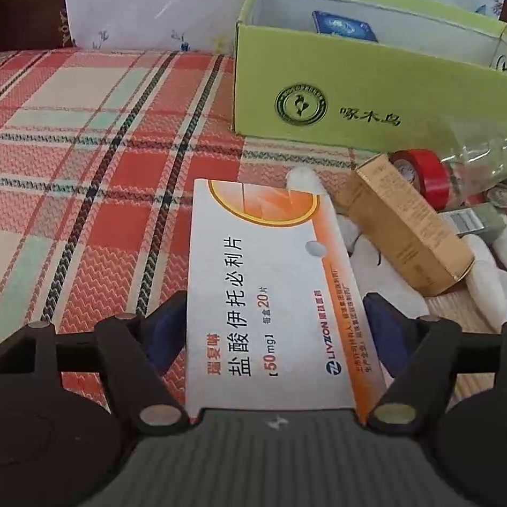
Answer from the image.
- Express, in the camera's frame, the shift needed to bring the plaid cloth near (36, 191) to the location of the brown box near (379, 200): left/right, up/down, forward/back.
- 212 millimetres to the right / 6 millimetres down / 26 millimetres back
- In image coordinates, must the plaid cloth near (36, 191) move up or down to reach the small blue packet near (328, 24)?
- up
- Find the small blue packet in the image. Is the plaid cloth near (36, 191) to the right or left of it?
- left
